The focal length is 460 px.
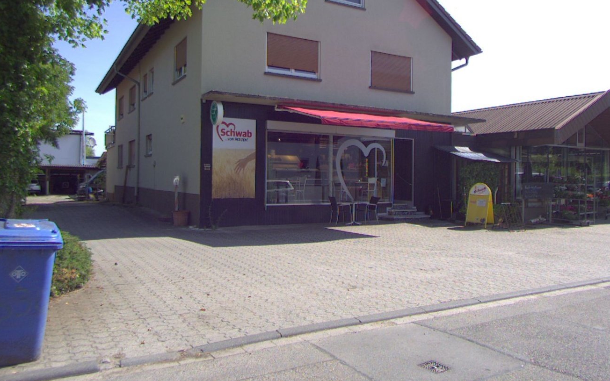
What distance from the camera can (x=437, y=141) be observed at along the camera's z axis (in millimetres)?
17473

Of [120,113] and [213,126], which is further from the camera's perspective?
[120,113]

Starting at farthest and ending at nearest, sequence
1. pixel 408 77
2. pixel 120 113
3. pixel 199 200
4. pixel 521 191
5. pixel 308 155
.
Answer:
pixel 120 113 → pixel 308 155 → pixel 408 77 → pixel 521 191 → pixel 199 200

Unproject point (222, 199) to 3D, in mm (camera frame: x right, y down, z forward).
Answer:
(-2385, 251, 13277)

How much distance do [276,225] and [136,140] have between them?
10.5 m

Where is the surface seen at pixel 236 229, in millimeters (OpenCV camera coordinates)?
(-1797, 994, 12081)

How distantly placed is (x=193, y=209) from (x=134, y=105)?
1004 centimetres

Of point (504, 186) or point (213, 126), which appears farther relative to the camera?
point (504, 186)

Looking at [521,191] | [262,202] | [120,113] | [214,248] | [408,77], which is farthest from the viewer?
[120,113]

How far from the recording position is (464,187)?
16.3m

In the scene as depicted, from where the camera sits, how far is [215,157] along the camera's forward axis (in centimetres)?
1311

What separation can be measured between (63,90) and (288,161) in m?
17.9

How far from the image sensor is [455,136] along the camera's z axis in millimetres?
18079

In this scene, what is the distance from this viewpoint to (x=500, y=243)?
446 inches

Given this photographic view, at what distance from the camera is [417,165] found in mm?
17243

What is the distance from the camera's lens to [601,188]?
64.2 ft

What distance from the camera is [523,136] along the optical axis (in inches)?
661

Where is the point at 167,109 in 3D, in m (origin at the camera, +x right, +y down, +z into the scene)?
(-4.80, -2.73, 15.76)

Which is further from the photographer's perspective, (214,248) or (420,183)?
(420,183)

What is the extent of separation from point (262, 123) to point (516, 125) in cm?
1000

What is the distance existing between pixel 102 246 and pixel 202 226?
3493 millimetres

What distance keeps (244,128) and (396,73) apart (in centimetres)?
633

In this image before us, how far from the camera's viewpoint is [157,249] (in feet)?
30.1
